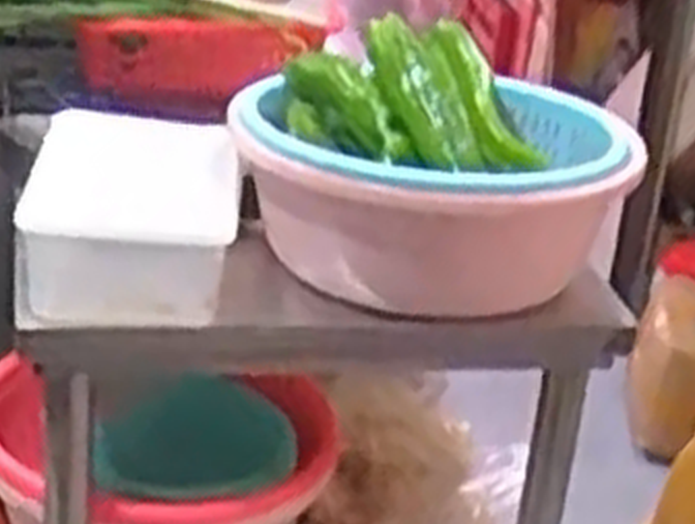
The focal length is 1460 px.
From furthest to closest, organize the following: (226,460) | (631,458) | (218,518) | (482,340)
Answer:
1. (631,458)
2. (226,460)
3. (218,518)
4. (482,340)

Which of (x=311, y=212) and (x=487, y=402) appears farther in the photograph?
(x=487, y=402)

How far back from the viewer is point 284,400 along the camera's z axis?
4.488ft

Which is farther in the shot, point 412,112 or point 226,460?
point 226,460

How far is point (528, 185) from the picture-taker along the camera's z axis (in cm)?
107.6

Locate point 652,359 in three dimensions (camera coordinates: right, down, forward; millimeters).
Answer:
(477, 152, 2287)

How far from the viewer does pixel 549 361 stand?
3.704 ft

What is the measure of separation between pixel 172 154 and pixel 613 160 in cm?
33.5

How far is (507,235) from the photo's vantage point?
40.47 inches

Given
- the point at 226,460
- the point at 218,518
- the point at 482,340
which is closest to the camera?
the point at 482,340

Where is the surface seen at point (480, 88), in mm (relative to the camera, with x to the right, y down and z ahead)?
(111, -144, 1225)

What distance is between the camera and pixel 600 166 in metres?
1.096

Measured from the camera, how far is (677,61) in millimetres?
2801

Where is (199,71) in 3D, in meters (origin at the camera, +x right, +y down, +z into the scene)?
(-0.134, -0.172, 1.340)

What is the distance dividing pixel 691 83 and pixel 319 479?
1.595 m

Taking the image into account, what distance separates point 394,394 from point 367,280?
28.9 cm

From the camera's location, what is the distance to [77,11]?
1313 mm

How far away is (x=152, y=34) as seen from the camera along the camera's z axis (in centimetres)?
136.1

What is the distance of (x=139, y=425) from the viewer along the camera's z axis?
143.0 cm

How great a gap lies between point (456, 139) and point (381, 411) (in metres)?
0.346

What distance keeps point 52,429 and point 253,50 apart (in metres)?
0.420

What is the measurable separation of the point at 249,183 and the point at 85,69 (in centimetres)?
28.3
